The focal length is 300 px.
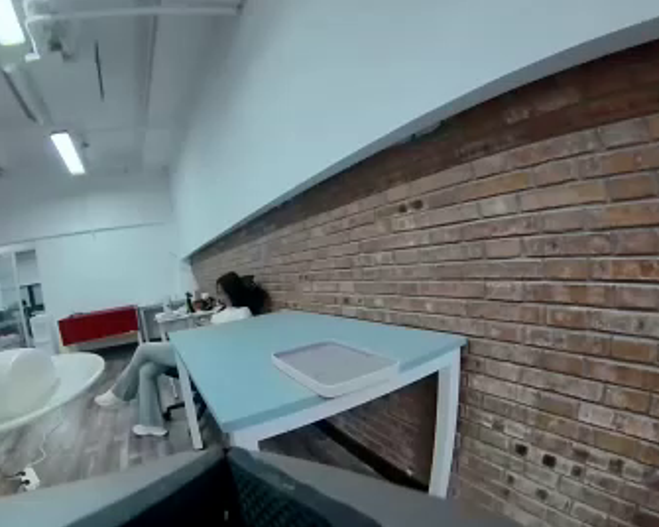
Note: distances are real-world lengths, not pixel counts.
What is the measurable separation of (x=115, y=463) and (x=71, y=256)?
4176mm

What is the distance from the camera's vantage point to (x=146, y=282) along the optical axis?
445.9cm

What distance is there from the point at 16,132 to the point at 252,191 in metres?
3.59

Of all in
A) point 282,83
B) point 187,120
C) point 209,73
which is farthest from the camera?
point 187,120

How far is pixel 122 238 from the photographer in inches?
167.47

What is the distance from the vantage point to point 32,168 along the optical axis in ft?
10.47

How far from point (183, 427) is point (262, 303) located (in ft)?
3.47

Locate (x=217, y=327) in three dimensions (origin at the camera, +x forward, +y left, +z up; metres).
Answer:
(1.410, 0.560, -0.325)

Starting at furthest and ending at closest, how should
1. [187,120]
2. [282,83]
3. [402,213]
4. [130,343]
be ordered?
[130,343], [187,120], [282,83], [402,213]

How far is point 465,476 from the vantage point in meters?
0.82

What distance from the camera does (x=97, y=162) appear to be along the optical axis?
3.65 metres

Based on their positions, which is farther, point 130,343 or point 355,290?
point 130,343

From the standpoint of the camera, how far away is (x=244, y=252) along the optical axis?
7.995 ft

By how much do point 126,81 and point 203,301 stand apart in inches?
93.40

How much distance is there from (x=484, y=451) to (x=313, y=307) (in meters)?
1.05

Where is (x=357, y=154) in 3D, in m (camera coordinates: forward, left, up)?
(1.027, -0.103, 0.367)

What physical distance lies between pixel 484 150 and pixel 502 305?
401 millimetres

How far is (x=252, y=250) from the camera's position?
2270 millimetres

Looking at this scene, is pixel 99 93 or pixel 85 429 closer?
pixel 85 429

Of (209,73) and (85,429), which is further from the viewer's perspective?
(209,73)

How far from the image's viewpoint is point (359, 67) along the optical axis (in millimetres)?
904

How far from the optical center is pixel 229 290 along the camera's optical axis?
1.99 metres

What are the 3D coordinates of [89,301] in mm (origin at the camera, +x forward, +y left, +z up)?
(3830, 3932, -563)
